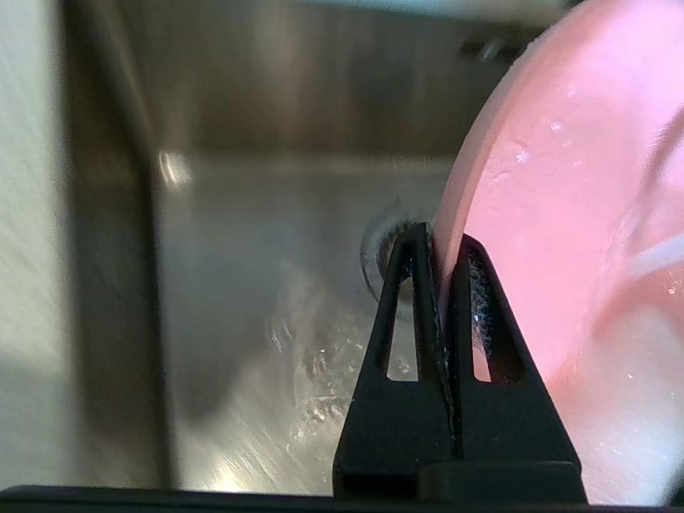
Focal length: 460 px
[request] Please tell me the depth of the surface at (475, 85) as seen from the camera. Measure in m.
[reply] 0.37
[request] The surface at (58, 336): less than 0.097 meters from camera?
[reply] No.
